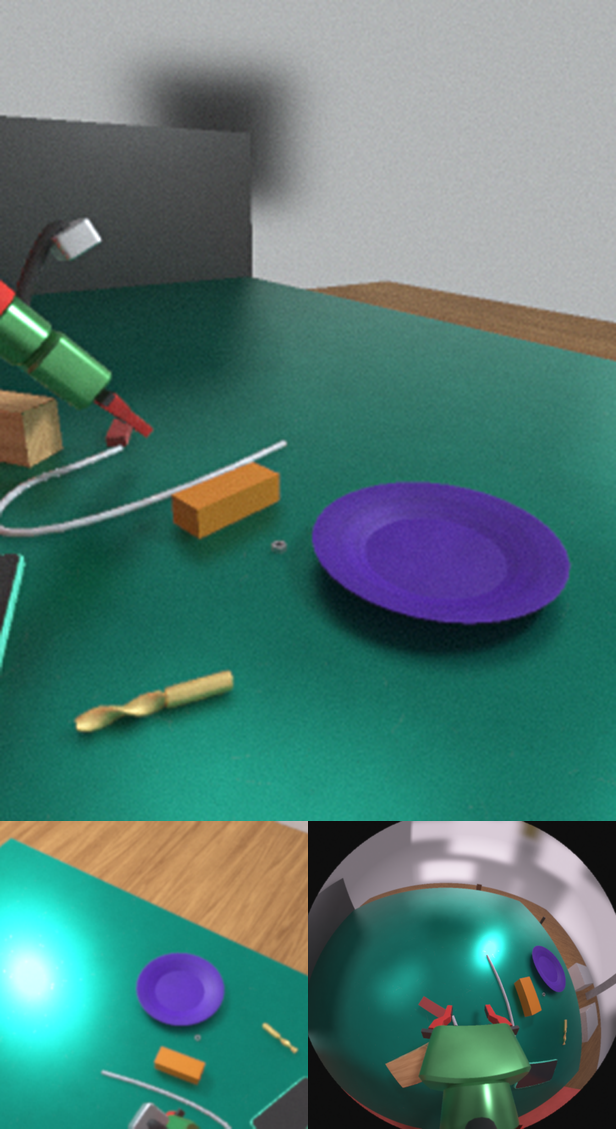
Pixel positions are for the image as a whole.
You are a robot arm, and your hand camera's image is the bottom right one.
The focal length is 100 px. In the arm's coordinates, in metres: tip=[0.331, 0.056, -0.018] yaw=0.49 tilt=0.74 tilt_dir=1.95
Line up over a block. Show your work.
Block: pixel (432, 1007)
Spot straight below the gripper: (465, 1010)
Error right in the picture ≈ -0.063 m
Error up in the picture ≈ 0.002 m
Picture right, in the arm's axes = (cos(yaw), sin(yaw)) = (cos(0.49), sin(0.49)) = (0.882, 0.471)
Picture up, in the arm's axes = (-sin(yaw), cos(yaw)) = (-0.471, 0.882)
Move = error right × picture right + error up × picture up = -0.063 × (0.882, 0.471) + 0.002 × (-0.471, 0.882) = (-0.057, -0.028) m
Goal = tip + move = (0.331, 0.056) + (-0.057, -0.028) = (0.274, 0.028) m
Distance to move = √((-0.057)² + (-0.028)²) = 0.064 m
Lined up already (within 0.02 m)? 0.064 ≥ 0.02, so no
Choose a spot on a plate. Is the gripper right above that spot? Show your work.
Plate: pixel (549, 968)
Spot straight below the gripper: (465, 1010)
Error right in the picture ≈ 0.298 m
Error up in the picture ≈ 0.115 m
Picture right, in the arm's axes = (cos(yaw), sin(yaw)) = (cos(0.49), sin(0.49)) = (0.882, 0.471)
Picture up, in the arm's axes = (-sin(yaw), cos(yaw)) = (-0.471, 0.882)
Move = error right × picture right + error up × picture up = 0.298 × (0.882, 0.471) + 0.115 × (-0.471, 0.882) = (0.209, 0.242) m
Goal = tip + move = (0.331, 0.056) + (0.209, 0.242) = (0.540, 0.298) m
Distance to move = √(0.209² + 0.242²) = 0.320 m
Lined up (within 0.02 m)? 0.320 ≥ 0.02, so no
